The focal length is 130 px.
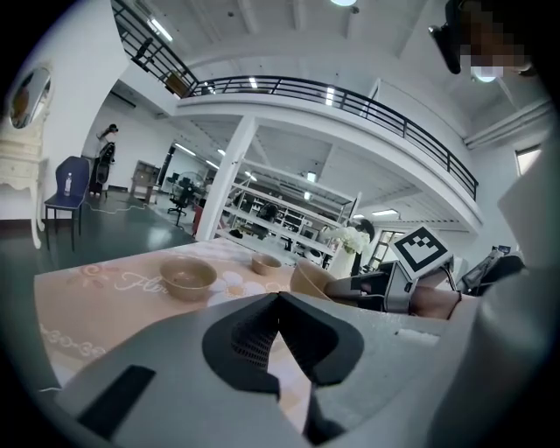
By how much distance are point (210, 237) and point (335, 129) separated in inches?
106.14

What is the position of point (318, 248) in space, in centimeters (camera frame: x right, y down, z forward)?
(60.0, 34.6, 192.8)

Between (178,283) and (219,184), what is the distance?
206.0 centimetres

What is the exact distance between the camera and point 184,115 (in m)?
2.28

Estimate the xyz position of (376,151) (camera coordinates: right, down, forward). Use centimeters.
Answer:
(145.1, -108.6, 153.4)

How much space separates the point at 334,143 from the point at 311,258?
185.3 cm

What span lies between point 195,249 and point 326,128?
223.6 centimetres

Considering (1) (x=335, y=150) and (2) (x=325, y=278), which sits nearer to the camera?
(2) (x=325, y=278)

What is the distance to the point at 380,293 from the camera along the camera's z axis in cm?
13.6

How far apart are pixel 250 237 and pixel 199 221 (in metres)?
1.09

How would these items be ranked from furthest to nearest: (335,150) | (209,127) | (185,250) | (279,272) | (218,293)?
(209,127)
(335,150)
(279,272)
(185,250)
(218,293)

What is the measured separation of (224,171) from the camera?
1.96 metres

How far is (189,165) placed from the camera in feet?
15.46

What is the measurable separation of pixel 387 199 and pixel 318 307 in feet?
13.48

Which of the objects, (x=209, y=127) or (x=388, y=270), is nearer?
(x=388, y=270)

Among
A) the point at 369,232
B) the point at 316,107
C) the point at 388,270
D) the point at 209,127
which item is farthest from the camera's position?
the point at 209,127

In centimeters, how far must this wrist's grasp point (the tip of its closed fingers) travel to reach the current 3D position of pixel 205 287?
18.3

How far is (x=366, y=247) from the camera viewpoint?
0.40 metres

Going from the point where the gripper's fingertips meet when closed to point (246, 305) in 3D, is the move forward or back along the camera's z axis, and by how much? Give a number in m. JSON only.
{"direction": "back", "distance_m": 0.031}

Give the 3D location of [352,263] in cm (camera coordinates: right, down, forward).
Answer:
(27.9, 14.6, 45.0)

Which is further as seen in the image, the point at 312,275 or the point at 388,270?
the point at 312,275

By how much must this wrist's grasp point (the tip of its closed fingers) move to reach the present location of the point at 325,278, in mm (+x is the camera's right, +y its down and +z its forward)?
(79, 46, 117)

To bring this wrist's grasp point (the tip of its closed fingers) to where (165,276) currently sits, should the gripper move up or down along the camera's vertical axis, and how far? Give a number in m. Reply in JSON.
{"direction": "down", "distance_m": 0.050}

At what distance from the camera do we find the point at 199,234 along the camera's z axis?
2.08 m

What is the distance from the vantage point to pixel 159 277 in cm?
22.1

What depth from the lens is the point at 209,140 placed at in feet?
12.86

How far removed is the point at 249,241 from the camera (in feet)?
7.25
